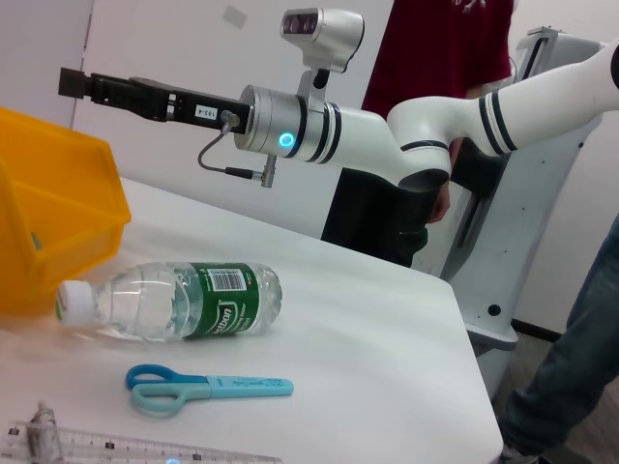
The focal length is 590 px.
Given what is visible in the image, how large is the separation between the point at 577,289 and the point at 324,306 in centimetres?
272.7

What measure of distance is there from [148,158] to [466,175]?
138.2cm

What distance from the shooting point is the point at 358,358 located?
0.537 m

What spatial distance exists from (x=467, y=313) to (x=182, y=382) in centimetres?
187.2

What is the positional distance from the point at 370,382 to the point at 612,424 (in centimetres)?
225.1

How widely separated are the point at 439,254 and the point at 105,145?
1.861 metres

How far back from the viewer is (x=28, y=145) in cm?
52.6

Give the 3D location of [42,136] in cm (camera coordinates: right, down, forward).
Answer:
(-23.0, -8.6, 52.3)

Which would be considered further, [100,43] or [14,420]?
[100,43]

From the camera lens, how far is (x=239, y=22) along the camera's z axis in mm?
820

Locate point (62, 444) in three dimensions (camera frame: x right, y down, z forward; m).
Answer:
(-0.132, 0.115, 0.326)

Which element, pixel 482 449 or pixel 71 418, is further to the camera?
pixel 482 449

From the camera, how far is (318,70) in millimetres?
564

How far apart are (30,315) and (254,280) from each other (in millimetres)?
173

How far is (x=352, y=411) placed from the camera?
17.70 inches

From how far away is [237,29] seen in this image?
82.2 cm

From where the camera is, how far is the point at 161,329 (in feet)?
1.464

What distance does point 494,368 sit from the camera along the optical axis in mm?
2134

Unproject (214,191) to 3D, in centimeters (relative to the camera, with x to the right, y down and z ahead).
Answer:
(-13.4, -6.4, 88.2)

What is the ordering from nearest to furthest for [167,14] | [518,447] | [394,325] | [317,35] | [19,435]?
[19,435]
[317,35]
[394,325]
[167,14]
[518,447]

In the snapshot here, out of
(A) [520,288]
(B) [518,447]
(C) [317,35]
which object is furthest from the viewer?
(A) [520,288]

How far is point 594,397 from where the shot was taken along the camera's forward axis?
144.5 cm
